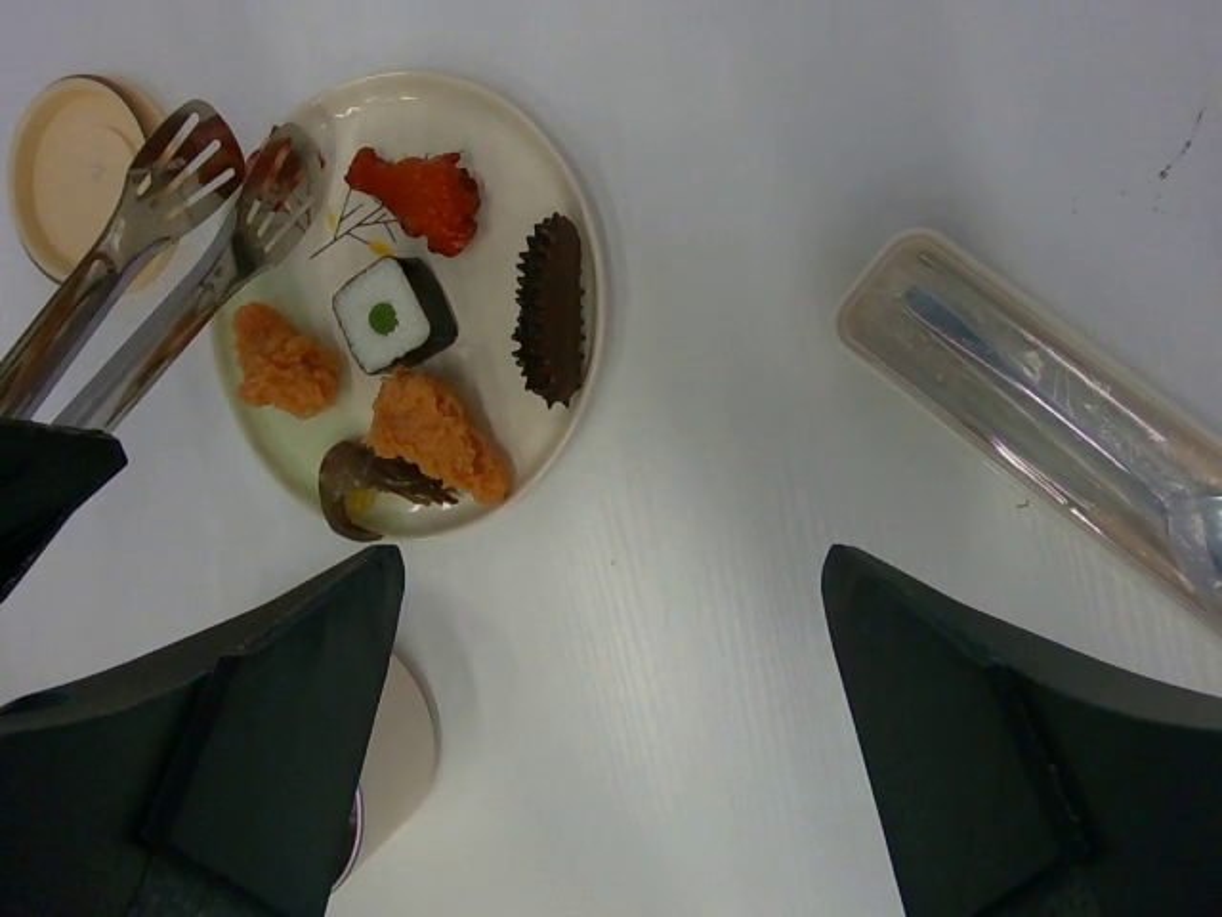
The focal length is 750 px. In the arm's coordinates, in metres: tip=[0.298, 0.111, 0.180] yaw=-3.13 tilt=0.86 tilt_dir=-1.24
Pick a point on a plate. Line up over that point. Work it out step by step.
Plate: pixel (401, 115)
Going straight down, the gripper lands at: (755, 487)
Error right in the image: about -0.156 m
Error up in the image: about 0.167 m
Image right, in the arm's axes = (cos(yaw), sin(yaw)) = (cos(-3.13), sin(-3.13)) = (-1.000, -0.012)
Image up, in the arm's axes = (-sin(yaw), cos(yaw)) = (0.012, -1.000)
Move = error right * image right + error up * image up = -0.156 * (-1.000, -0.012) + 0.167 * (0.012, -1.000) = (0.158, -0.165) m
Goal = tip + move = (0.298, 0.111) + (0.158, -0.165) = (0.456, -0.054) m
Length of the move = sqrt(0.158^2 + (-0.165)^2) = 0.228 m
Already lined up (within 0.02 m)? 0.228 >= 0.02, so no
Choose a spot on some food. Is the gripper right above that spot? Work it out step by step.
Food: pixel (430, 191)
Going straight down, the gripper lands at: (755, 487)
Error right in the image: about -0.126 m
Error up in the image: about 0.122 m
Image right, in the arm's axes = (cos(yaw), sin(yaw)) = (cos(-3.13), sin(-3.13)) = (-1.000, -0.012)
Image up, in the arm's axes = (-sin(yaw), cos(yaw)) = (0.012, -1.000)
Move = error right * image right + error up * image up = -0.126 * (-1.000, -0.012) + 0.122 * (0.012, -1.000) = (0.127, -0.120) m
Goal = tip + move = (0.298, 0.111) + (0.127, -0.120) = (0.425, -0.009) m
Length of the move = sqrt(0.127^2 + (-0.120)^2) = 0.175 m
Lined up (within 0.02 m)? 0.175 >= 0.02, so no
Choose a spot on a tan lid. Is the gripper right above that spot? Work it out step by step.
Tan lid: pixel (79, 138)
Going straight down, the gripper lands at: (755, 487)
Error right in the image: about -0.353 m
Error up in the image: about 0.181 m
Image right, in the arm's axes = (cos(yaw), sin(yaw)) = (cos(-3.13), sin(-3.13)) = (-1.000, -0.012)
Image up, in the arm's axes = (-sin(yaw), cos(yaw)) = (0.012, -1.000)
Move = error right * image right + error up * image up = -0.353 * (-1.000, -0.012) + 0.181 * (0.012, -1.000) = (0.355, -0.177) m
Goal = tip + move = (0.298, 0.111) + (0.355, -0.177) = (0.653, -0.066) m
Length of the move = sqrt(0.355^2 + (-0.177)^2) = 0.397 m
Lined up (within 0.02 m)? 0.397 >= 0.02, so no
